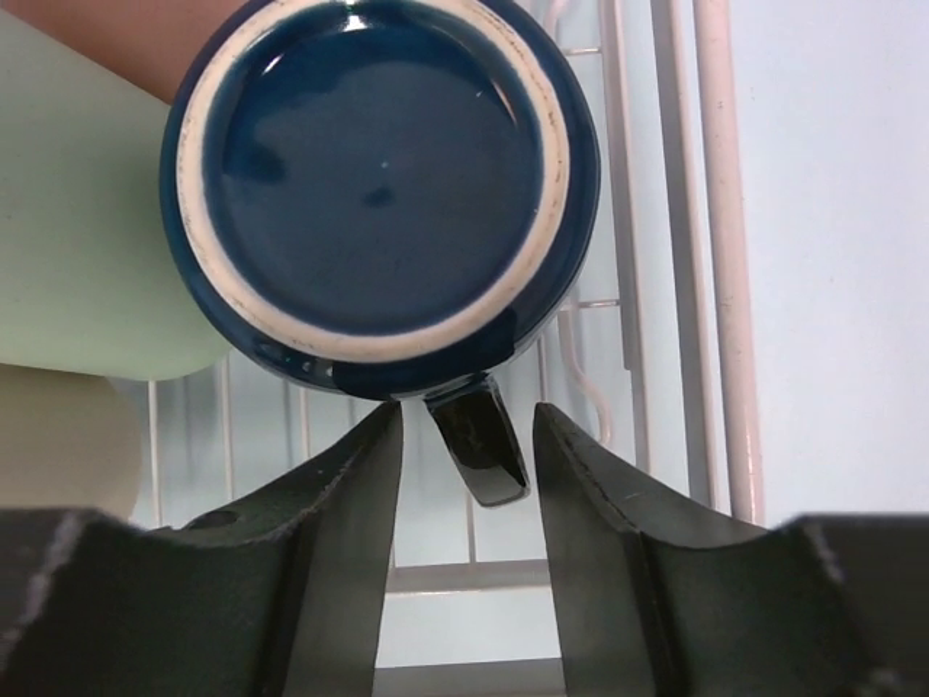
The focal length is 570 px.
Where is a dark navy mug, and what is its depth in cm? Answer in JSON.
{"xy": [381, 174], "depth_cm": 11.7}
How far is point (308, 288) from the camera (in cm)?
11.3
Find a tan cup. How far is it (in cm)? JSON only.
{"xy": [58, 436], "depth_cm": 15.6}
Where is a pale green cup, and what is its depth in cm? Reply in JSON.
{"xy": [74, 247], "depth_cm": 11.3}
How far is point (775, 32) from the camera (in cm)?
21.8
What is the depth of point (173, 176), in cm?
11.2
